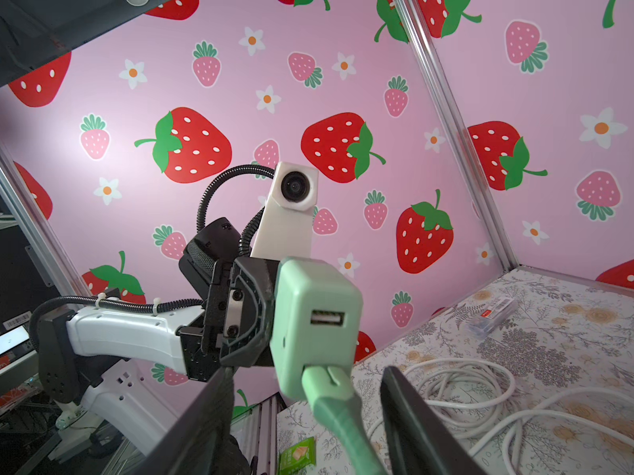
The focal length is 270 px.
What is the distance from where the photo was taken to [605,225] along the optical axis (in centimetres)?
52.2

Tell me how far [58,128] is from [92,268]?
321mm

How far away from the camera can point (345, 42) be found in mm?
673

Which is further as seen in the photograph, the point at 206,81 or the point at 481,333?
the point at 206,81

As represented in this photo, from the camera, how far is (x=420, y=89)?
712 mm

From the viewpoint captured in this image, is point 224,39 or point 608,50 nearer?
point 608,50

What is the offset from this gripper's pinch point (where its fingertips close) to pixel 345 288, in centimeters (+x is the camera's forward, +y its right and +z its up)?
(0.1, 1.5, 3.1)

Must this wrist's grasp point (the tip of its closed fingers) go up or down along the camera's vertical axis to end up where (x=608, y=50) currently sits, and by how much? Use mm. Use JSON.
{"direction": "up", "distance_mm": 310}

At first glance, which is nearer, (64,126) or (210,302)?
(210,302)

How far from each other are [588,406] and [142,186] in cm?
89.9

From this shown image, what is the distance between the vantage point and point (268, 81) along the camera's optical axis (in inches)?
25.80

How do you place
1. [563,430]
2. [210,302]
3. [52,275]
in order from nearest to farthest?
[210,302]
[563,430]
[52,275]

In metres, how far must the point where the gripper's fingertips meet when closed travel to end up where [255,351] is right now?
0.060

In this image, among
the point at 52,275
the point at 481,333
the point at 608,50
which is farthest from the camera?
the point at 52,275

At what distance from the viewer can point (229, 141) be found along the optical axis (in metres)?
0.655

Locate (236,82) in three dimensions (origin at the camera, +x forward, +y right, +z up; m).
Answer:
(0.645, -0.200, 0.360)

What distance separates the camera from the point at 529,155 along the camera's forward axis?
0.591m

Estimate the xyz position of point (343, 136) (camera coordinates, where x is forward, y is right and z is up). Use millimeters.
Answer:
(694, 68, 248)

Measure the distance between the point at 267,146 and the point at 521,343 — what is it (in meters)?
0.667

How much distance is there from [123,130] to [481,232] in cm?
97.2

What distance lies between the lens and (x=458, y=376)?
1.652ft

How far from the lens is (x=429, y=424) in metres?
0.068

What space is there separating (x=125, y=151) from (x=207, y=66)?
27.8 cm

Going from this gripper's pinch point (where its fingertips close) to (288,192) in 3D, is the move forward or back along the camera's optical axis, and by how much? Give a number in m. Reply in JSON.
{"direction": "forward", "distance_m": 0.110}

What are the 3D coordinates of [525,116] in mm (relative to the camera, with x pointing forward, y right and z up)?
(560, 429, 235)

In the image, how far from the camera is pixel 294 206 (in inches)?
8.14

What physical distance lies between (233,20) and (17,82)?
1.678ft
